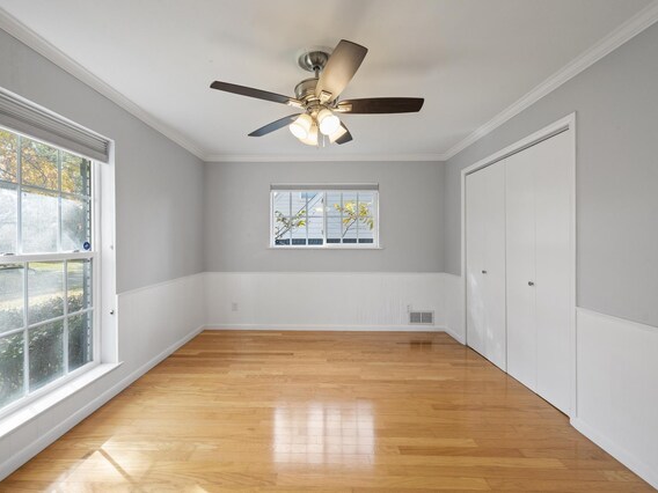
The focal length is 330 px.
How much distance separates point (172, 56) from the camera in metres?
2.09

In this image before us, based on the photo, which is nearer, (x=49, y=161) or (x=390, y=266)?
(x=49, y=161)

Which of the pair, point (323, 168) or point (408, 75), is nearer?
point (408, 75)

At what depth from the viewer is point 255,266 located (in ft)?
15.2

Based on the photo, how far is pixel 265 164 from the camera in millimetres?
4587

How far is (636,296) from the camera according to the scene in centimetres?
190

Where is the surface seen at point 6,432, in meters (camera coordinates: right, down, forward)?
(-1.72, 0.99, 1.70)

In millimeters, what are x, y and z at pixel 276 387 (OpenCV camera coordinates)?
(-461, 1218, 2865)

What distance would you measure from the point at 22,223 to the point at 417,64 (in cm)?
272

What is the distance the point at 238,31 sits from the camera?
1.87 m

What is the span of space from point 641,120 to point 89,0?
292 cm

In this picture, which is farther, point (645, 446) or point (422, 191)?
point (422, 191)

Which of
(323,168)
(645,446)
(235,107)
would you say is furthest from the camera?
(323,168)

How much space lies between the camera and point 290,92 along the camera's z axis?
8.61ft

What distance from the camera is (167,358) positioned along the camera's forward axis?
3498mm

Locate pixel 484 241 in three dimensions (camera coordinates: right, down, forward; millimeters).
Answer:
(1650, -55, 3620)

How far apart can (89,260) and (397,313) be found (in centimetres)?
362

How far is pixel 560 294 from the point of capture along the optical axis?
2551 millimetres

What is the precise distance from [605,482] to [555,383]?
860 millimetres

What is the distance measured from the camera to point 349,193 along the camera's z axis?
472 cm

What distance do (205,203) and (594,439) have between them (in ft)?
14.9

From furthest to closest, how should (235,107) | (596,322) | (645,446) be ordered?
(235,107) > (596,322) > (645,446)

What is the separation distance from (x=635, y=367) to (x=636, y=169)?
3.57ft
